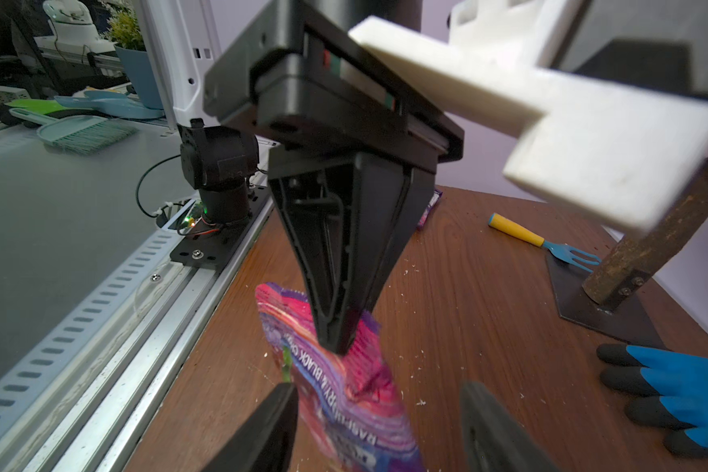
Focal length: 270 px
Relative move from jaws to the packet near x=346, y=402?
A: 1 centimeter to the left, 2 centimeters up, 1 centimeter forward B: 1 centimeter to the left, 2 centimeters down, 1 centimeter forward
B: 1 centimeter to the left, 2 centimeters down, 1 centimeter forward
